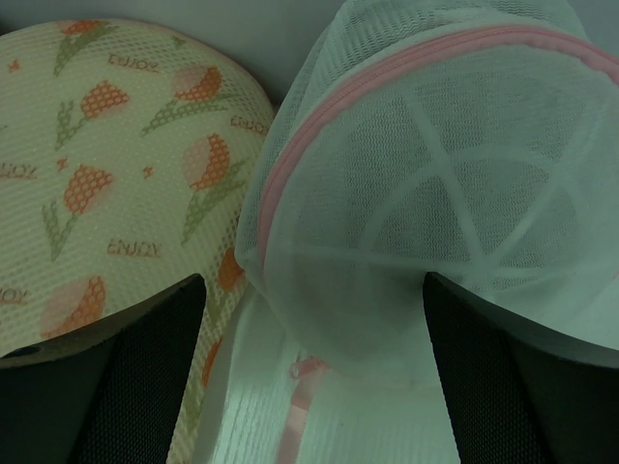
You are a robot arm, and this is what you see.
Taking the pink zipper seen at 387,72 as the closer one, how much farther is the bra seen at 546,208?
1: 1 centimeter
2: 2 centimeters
2
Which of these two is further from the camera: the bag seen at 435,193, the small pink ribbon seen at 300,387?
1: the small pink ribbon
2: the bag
1
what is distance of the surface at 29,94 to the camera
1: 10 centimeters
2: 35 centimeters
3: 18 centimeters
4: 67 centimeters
3
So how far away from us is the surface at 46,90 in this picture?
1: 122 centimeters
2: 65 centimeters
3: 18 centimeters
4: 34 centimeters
3
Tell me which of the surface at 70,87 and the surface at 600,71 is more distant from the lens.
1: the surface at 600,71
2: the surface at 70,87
2
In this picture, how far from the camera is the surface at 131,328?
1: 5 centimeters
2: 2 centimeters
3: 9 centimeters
3
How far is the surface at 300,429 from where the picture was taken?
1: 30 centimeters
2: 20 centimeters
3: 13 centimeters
2
